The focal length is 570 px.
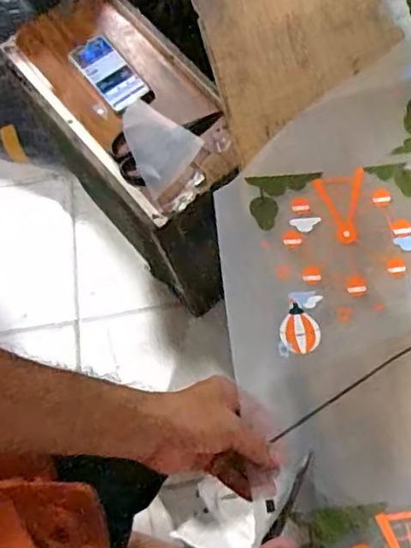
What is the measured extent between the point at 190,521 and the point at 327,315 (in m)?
0.83

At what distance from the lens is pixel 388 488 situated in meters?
0.54

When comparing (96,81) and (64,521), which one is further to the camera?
(96,81)

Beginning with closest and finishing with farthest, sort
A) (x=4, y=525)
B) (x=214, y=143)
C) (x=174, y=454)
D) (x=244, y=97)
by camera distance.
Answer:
(x=4, y=525), (x=174, y=454), (x=244, y=97), (x=214, y=143)

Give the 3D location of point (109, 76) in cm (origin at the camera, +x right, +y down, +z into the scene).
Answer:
(-16.0, -33.8, 96.1)

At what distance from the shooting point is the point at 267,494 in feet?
1.65

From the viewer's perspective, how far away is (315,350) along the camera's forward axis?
587 mm

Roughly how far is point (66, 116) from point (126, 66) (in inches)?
5.39

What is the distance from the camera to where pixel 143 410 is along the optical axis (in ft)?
1.52

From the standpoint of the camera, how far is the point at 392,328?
1.931ft

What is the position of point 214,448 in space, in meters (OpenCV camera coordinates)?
(0.009, 0.143, 0.487)

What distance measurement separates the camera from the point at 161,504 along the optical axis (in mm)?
1273

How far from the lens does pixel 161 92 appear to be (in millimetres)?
962

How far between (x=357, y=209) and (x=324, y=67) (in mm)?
205

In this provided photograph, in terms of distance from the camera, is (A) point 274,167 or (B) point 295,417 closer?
(B) point 295,417

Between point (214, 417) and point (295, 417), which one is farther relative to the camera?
point (295, 417)

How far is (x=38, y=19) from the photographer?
3.297 ft

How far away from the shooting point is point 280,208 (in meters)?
0.64

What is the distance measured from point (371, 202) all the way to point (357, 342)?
16.3 centimetres

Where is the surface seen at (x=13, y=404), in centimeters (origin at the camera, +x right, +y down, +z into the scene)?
(-13.2, 8.9, 42.1)

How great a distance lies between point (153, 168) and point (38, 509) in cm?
55.1

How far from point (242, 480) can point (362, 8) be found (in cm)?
59.0

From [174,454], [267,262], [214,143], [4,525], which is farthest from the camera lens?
[214,143]
